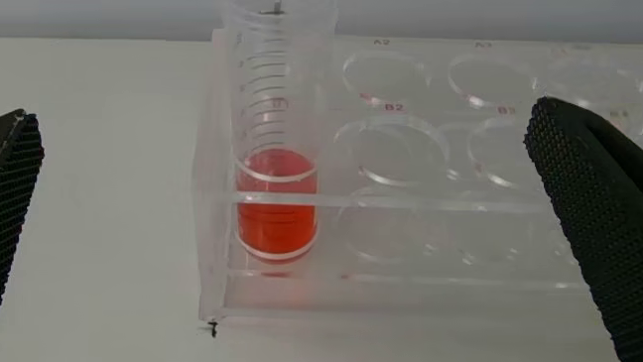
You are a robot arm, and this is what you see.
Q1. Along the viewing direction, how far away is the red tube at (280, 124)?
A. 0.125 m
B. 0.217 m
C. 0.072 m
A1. B

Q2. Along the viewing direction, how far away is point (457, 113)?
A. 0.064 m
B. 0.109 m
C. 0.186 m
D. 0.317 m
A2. D

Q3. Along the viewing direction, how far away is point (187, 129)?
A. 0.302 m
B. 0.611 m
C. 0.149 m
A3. A

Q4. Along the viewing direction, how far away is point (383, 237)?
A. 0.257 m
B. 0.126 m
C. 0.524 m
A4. A

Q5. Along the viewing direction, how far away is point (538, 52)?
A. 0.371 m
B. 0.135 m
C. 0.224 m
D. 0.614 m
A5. A

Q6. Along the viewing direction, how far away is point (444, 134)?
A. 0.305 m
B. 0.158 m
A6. A

